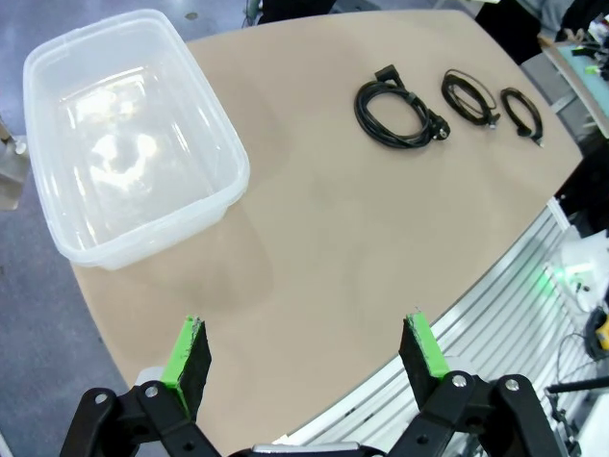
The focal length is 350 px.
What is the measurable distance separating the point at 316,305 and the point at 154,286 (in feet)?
0.65

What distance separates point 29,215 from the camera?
1078 mm

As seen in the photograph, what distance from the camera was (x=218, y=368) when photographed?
1.200 feet

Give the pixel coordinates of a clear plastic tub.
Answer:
(153, 237)

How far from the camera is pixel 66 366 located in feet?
3.11

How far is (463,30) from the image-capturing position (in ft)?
2.73

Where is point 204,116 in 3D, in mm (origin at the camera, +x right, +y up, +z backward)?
(-117, 130, -383)

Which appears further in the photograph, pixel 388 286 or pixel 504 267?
pixel 504 267

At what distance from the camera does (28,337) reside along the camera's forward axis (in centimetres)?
93.0

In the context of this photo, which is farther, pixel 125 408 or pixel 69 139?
pixel 69 139

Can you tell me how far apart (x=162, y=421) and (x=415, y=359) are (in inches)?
3.51

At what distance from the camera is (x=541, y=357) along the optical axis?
67.3cm

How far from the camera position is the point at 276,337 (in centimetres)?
39.7

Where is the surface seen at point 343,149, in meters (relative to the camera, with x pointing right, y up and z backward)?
(0.060, 0.121, -0.525)

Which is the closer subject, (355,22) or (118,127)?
(118,127)

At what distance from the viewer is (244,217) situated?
44.1 centimetres

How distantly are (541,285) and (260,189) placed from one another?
75.4 centimetres

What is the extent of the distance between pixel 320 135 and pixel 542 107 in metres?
0.76
